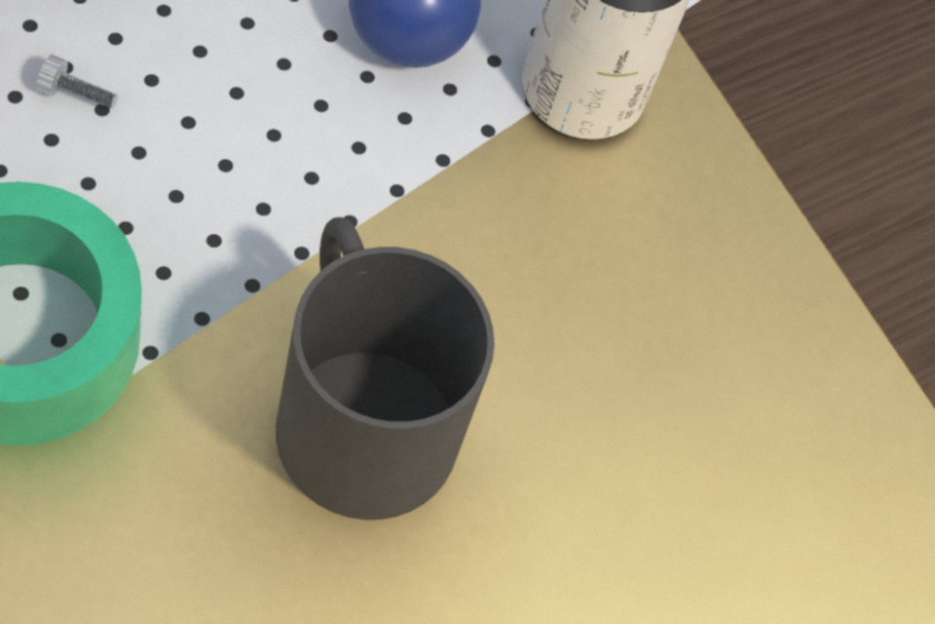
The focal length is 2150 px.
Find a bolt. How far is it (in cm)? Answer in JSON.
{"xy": [59, 78], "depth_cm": 105.6}
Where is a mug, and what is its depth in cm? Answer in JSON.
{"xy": [380, 367], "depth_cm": 102.1}
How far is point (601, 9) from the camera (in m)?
1.001
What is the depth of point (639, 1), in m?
0.995
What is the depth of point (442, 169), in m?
1.080
